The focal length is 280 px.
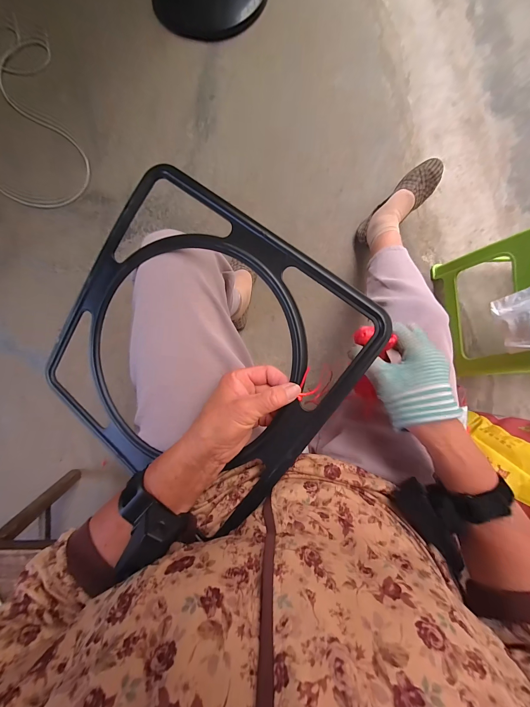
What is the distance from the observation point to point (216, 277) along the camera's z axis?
361 mm

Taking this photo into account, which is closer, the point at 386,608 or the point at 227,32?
the point at 386,608

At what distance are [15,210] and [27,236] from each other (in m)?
0.080

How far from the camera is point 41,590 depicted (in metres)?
0.252

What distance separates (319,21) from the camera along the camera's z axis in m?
0.890

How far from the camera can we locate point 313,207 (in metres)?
0.853

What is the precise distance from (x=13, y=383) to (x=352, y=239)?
1.379 metres

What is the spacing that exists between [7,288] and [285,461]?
1099 mm

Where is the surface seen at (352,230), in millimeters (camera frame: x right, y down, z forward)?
(265, -373, 832)

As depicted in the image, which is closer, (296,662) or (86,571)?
(296,662)

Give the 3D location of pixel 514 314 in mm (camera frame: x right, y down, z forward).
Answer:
(512, -80, 565)

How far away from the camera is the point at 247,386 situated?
29.9 centimetres

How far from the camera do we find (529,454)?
574 mm

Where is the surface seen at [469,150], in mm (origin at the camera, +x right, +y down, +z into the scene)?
(631, -626, 847)

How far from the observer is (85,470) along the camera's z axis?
90.8cm

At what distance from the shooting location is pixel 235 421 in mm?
265

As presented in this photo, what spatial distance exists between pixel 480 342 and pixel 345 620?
865mm

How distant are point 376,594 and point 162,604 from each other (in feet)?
0.483

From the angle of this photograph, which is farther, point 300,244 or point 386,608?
point 300,244

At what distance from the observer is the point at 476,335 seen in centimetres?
79.4

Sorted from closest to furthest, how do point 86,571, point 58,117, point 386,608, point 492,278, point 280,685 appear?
point 280,685 < point 386,608 < point 86,571 < point 492,278 < point 58,117

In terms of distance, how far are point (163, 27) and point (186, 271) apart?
1183mm

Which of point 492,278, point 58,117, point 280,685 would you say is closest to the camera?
point 280,685
